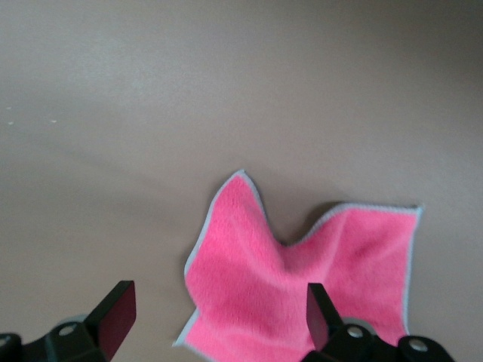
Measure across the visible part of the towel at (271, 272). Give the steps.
Physical span ≈ 21.1 cm
Edges: (188, 260), (407, 292)
Apparent span = sqrt((407 - 188)^2 + (292 - 260)^2) = 221 px
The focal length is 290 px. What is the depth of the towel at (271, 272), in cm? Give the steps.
Depth = focal length * physical span / apparent span = 290 * 21.1 / 221 = 27.7 cm
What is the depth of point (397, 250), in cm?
27.1
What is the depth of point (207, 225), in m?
0.270
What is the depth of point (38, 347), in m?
0.101
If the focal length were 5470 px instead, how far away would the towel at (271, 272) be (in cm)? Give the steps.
Depth = focal length * physical span / apparent span = 5470 * 21.1 / 221 = 522.2 cm
